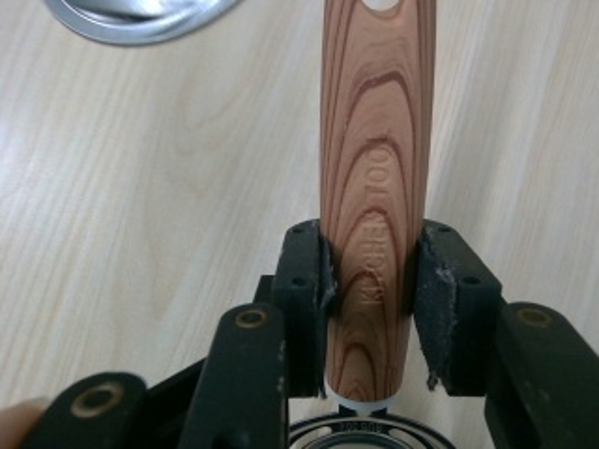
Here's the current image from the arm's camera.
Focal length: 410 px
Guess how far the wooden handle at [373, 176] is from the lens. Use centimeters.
8.7
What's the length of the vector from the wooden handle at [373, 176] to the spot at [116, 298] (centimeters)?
15.1
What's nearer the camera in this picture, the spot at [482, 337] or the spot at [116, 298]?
spot at [482, 337]
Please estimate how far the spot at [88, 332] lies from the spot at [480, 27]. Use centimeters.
22.6
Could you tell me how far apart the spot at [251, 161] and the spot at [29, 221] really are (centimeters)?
11.5
